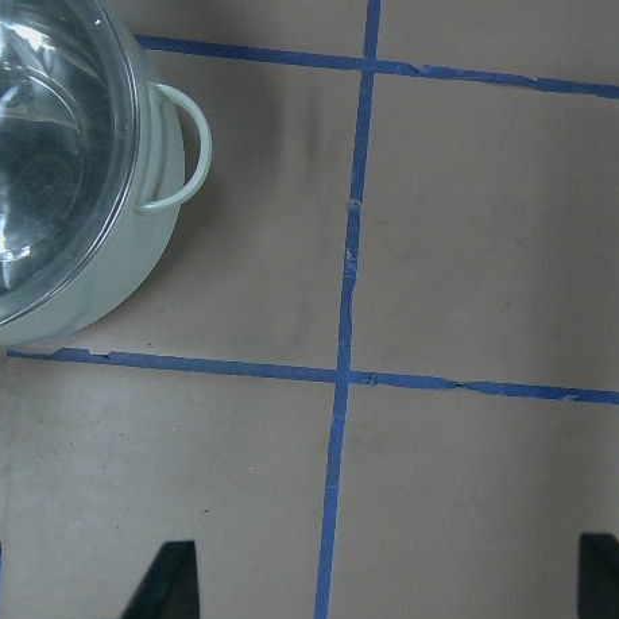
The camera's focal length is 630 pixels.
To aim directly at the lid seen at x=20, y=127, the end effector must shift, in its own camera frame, up.
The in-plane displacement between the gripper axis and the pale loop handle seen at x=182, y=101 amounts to 10.0 centimeters to the left and 16.3 centimeters up.
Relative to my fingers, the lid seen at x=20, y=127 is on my left.
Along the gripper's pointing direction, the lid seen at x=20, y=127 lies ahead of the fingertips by 23.2 centimeters.
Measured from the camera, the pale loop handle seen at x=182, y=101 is 35.0 centimeters away.
